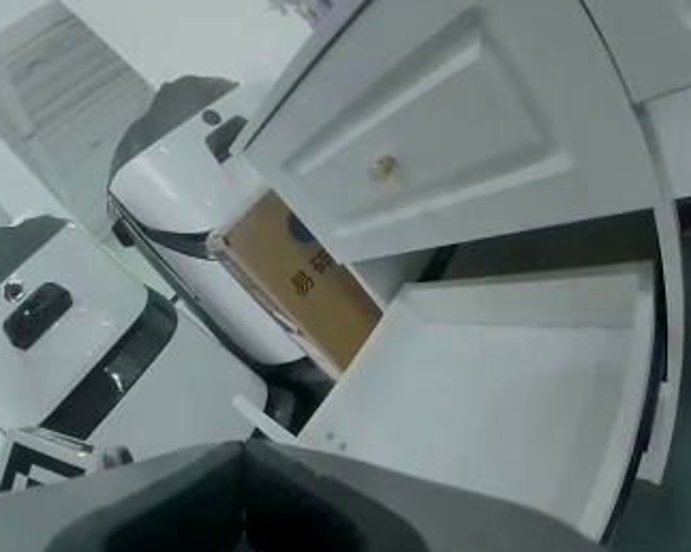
Looking through the camera, point (x=277, y=131) is about 34.9 cm away.
The depth of point (x=212, y=266) is 79.3 cm.
The distance between the lens and point (x=195, y=33) is 96.7 cm.
The camera is separated from point (x=336, y=358) by 61.8 cm.
The range from the camera to point (x=197, y=362) is 71.4 cm.
The distance between the camera and point (x=242, y=270) comes out to 53.2 cm.
The 3D distance between point (x=212, y=266) and point (x=197, y=362) comes to 25.5 cm.
The distance between the lens and point (x=146, y=140) is 68.8 cm.
